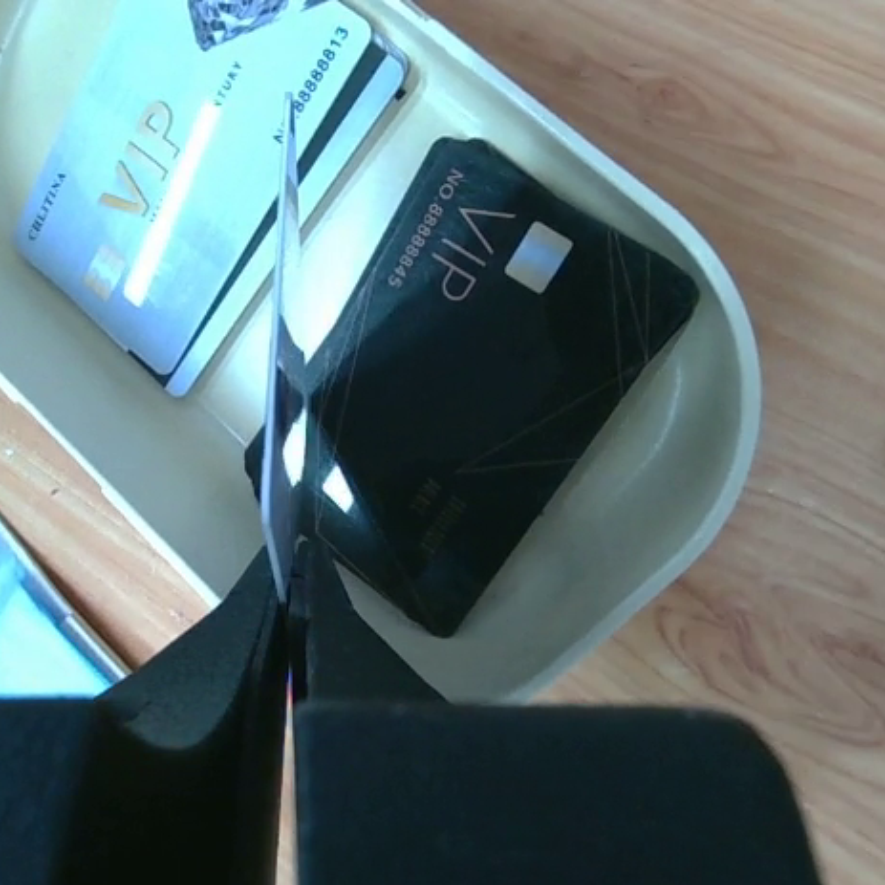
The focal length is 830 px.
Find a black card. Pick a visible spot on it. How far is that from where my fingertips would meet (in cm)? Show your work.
Where the fingertips would meet: pixel (297, 562), depth ≈ 14.9 cm
Black card: pixel (515, 310), depth ≈ 15.2 cm
Ahead = object depth - fingertip depth = 15.2 - 14.9 = 0.3 cm
Right of the fingertips ≈ 4.0 cm
Down from the fingertips ≈ -4.6 cm
Distance = √(ahead² + right² + down²) = √(0.3² + 4.0² + (-4.6)²) = 6.1 cm
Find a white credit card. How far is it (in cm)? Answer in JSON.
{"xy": [155, 186], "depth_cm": 17.9}
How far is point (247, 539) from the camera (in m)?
0.174
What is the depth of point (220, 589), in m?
0.153
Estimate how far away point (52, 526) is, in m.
0.223
